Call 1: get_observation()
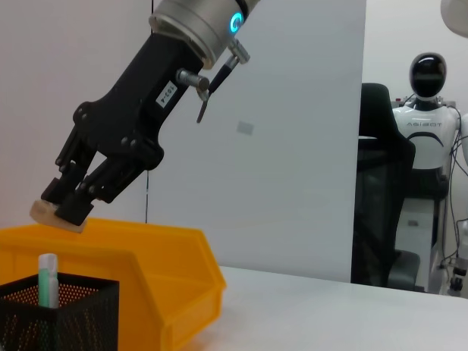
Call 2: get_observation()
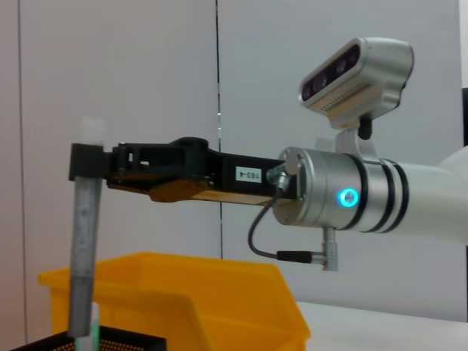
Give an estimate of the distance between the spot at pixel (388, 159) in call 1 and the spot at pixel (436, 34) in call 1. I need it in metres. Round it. ~1.3 m.
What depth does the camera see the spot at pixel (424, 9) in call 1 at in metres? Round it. ~2.5 m.
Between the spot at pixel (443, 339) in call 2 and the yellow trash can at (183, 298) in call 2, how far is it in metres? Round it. ~0.4 m.
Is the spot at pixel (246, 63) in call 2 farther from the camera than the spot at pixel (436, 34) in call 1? No.
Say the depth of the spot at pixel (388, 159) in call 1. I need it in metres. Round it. ~1.6 m.
